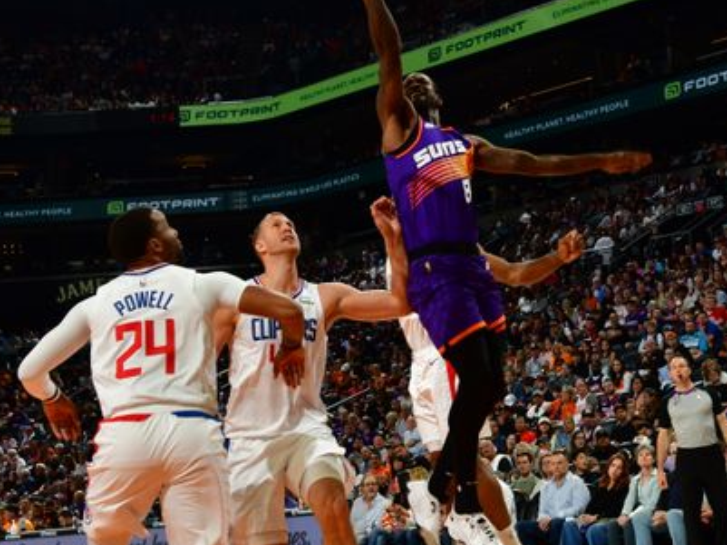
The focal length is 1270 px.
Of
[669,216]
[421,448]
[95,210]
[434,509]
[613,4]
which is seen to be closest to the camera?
[434,509]

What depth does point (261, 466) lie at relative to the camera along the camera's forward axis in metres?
5.44

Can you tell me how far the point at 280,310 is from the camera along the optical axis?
4728 mm

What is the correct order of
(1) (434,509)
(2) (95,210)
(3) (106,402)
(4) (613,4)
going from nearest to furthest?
(3) (106,402), (1) (434,509), (4) (613,4), (2) (95,210)

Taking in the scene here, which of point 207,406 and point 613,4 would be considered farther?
point 613,4

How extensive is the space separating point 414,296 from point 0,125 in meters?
32.9

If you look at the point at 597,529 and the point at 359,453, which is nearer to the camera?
the point at 597,529

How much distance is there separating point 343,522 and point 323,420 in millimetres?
477

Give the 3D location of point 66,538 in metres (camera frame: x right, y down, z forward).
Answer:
(-4.17, 3.74, 18.13)

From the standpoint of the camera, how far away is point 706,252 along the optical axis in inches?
863

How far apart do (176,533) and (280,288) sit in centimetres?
152

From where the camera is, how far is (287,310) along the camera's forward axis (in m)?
4.73

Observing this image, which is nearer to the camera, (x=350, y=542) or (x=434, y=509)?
(x=350, y=542)

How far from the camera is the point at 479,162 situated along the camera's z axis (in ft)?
19.8

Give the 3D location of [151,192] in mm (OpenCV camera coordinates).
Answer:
(-6078, -2292, 36968)

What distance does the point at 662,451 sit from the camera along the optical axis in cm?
1079

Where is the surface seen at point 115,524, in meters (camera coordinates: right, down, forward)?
(-0.90, 0.92, 4.69)

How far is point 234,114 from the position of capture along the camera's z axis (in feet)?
120

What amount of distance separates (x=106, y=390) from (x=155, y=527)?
1336 centimetres

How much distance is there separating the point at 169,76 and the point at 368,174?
8838mm

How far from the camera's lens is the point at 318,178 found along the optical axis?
35600mm

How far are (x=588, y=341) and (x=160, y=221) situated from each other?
53.1 ft

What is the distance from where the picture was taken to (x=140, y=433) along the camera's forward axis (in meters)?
4.63
